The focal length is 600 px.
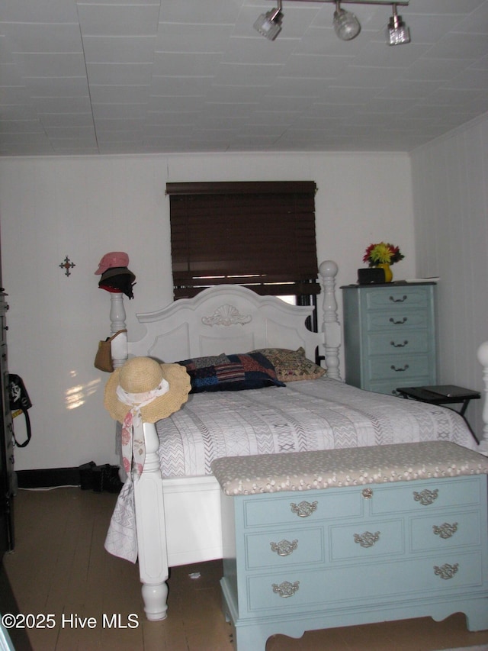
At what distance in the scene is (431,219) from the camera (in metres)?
4.67

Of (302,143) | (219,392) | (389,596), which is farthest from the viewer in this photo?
(302,143)

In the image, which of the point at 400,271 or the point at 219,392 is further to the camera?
the point at 400,271

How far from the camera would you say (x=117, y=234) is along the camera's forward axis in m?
4.61

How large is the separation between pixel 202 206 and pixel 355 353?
5.38 ft

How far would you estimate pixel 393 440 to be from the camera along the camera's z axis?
2.71 m

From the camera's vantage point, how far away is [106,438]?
4598 mm

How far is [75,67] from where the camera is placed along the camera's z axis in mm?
2922

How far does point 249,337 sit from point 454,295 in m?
1.54

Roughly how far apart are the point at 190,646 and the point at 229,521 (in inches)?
20.0

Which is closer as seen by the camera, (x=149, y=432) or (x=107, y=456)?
(x=149, y=432)

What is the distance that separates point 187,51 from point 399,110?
5.33 ft

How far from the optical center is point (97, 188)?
180 inches

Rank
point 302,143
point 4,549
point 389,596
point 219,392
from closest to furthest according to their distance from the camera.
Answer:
point 389,596 < point 4,549 < point 219,392 < point 302,143

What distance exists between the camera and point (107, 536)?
102 inches

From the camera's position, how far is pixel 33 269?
4496mm

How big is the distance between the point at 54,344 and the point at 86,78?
6.95ft

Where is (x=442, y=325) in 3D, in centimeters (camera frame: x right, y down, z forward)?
(152, 0, 459)

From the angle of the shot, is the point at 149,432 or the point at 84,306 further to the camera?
the point at 84,306

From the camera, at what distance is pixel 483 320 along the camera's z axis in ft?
13.3

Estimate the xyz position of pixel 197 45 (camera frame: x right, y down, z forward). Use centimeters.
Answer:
(-21, -128, 274)

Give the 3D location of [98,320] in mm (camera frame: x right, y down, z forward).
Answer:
(-1109, -41, 4570)

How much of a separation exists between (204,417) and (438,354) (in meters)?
2.47
